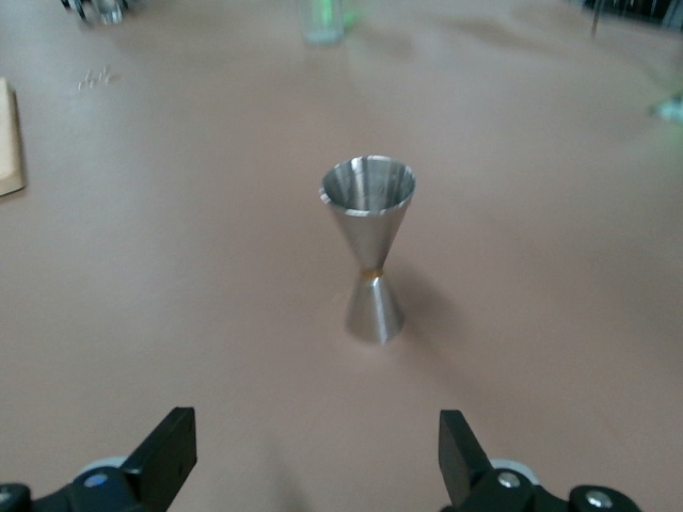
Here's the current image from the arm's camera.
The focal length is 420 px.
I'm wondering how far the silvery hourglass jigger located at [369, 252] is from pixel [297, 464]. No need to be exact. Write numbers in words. One hundred twenty millimetres
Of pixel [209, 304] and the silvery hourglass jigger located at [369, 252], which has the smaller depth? The silvery hourglass jigger located at [369, 252]
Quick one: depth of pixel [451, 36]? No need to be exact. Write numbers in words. Six hundred sixty-one millimetres
